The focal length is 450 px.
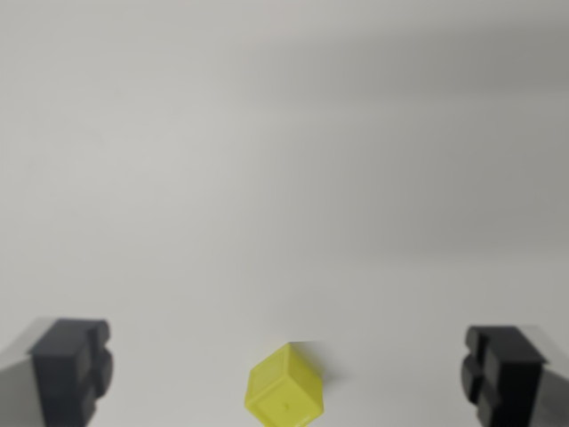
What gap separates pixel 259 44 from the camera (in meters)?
0.388

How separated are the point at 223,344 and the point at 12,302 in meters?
0.218

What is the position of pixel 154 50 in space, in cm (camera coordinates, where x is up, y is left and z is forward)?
(14.3, 11.9, 39.2)

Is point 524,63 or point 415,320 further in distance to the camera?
point 415,320

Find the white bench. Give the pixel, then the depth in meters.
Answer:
[267, 178], 0.420 meters

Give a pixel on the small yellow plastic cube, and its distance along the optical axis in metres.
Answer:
(286, 387), 0.420 metres

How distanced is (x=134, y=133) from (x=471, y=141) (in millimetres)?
304

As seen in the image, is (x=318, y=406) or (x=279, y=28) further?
(x=318, y=406)

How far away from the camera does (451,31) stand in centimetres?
38.1

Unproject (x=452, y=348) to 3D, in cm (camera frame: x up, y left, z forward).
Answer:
(-13.6, -16.3, 46.1)

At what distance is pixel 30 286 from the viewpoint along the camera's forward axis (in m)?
0.456

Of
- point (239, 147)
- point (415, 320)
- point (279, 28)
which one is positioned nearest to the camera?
point (279, 28)

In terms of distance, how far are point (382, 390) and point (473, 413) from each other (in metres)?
0.099

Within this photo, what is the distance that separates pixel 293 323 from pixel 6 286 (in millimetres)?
292

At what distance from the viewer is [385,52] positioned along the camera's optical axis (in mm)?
387

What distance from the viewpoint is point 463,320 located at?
1.484ft

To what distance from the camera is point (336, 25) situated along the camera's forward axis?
1.255 feet

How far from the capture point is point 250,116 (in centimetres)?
40.5

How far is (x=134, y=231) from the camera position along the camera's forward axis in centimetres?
43.7
